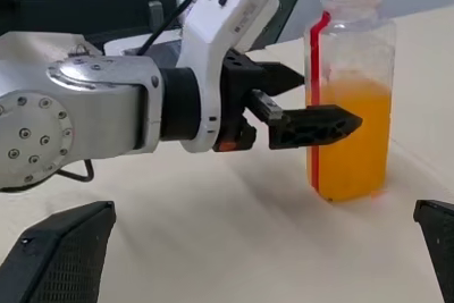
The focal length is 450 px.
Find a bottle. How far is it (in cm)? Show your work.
Location: (351, 42)
Edge pixels: (307, 87), (391, 87)
Span in the image = 391 − 307 = 84 px
Real span ≈ 5.9 cm
Depth = focal length × real span / span in the image = 450 × 5.9 / 84 = 31.6 cm
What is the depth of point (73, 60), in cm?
25.9
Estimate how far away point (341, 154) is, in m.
0.34
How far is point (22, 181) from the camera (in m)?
0.25
